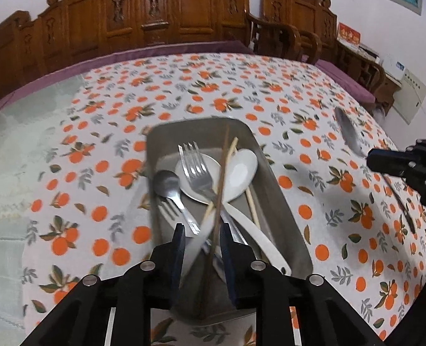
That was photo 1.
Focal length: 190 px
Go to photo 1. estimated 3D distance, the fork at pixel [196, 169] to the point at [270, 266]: 6.0 inches
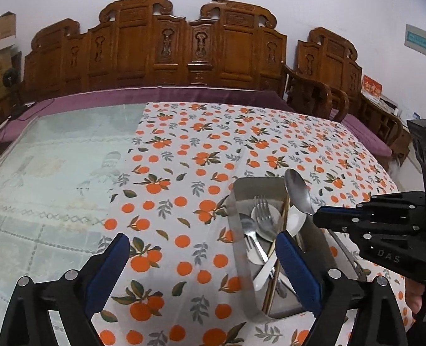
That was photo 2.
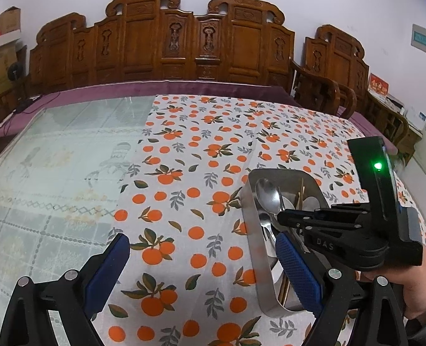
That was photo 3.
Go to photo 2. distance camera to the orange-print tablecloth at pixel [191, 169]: 15.0 inches
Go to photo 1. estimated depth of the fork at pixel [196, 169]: 8.4 inches
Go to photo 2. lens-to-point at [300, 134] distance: 22.1 inches
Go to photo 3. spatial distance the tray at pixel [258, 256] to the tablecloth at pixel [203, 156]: 9.1 inches
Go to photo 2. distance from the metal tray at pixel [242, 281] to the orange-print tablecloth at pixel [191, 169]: 9.3 inches
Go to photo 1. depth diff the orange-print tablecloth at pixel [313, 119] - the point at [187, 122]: 5.3 inches
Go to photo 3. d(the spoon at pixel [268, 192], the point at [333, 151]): 14.0 inches
